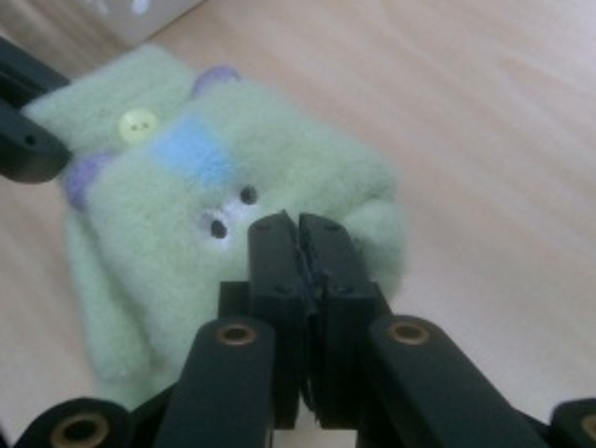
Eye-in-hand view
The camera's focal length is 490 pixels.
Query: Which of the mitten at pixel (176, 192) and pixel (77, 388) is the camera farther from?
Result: Pixel (77, 388).
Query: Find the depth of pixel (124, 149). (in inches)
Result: 4.8 in.
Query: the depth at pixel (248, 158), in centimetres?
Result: 10.6 cm.
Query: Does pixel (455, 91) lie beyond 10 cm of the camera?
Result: Yes.
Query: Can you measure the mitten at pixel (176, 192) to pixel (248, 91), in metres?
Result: 0.039 m.
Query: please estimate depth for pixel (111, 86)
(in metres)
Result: 0.131 m.
